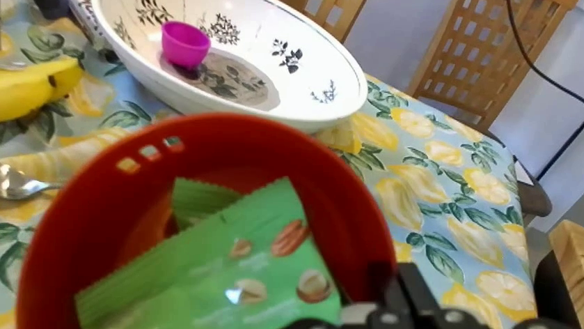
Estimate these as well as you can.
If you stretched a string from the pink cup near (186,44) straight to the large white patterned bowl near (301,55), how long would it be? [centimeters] My estimate is 18.8 cm.
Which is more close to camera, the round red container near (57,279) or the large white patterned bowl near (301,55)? Pretty sure it's the round red container.
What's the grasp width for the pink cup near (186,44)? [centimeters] Around 5.2 cm, I'd say.
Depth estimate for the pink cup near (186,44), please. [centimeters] Around 58.9 cm.
